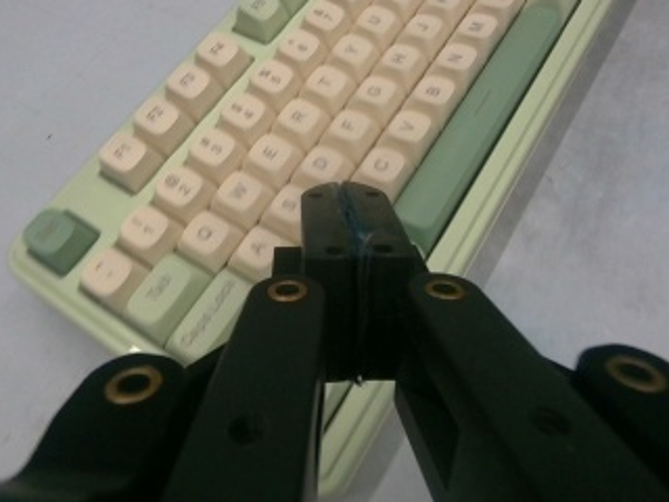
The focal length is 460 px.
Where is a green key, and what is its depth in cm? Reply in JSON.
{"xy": [59, 237], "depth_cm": 15.3}
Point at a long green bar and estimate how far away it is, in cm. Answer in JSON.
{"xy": [479, 103], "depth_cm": 16.3}
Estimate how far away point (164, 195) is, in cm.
15.7
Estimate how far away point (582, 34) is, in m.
0.18
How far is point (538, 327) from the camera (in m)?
0.15
